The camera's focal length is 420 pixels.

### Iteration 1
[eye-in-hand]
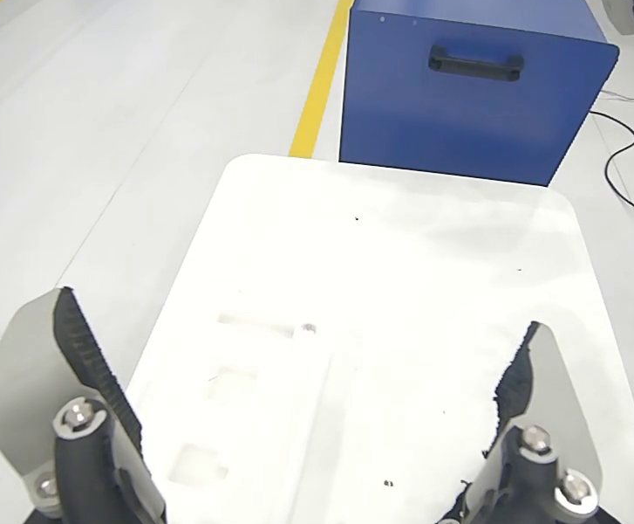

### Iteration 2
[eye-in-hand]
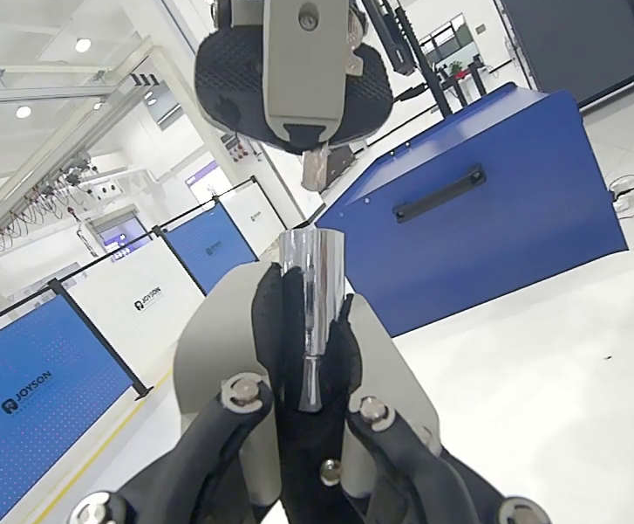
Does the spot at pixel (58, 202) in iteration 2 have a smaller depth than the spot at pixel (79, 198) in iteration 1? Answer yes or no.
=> no

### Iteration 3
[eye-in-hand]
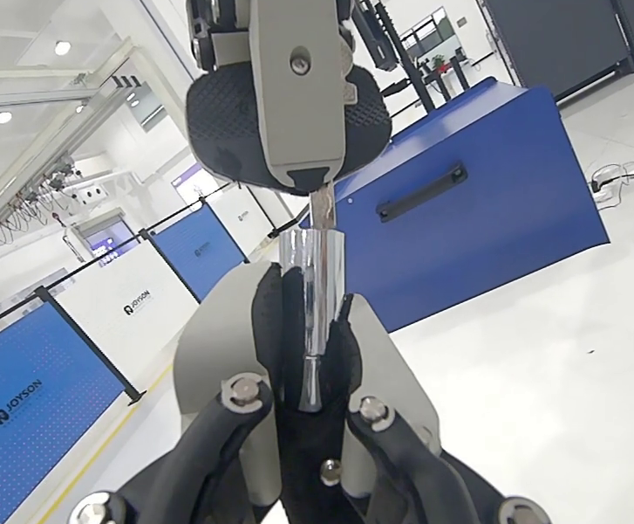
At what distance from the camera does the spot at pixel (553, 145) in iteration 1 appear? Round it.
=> 75 centimeters
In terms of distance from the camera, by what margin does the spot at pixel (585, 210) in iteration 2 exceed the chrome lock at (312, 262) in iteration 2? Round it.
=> 47 centimeters
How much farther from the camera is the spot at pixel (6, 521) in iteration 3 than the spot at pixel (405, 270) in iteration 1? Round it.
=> 173 centimeters
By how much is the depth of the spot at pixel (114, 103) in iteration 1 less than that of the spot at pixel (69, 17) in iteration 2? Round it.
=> 281 centimeters
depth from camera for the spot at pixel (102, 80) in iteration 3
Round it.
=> 525 centimeters
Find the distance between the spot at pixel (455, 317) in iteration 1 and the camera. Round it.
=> 55 centimeters
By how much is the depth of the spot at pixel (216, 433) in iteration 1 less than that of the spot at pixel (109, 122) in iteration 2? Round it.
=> 529 centimeters
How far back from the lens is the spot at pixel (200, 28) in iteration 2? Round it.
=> 482 centimeters
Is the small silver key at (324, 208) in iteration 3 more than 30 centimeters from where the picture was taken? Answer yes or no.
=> no
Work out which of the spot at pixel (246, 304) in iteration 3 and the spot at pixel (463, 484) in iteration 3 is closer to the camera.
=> the spot at pixel (463, 484) in iteration 3
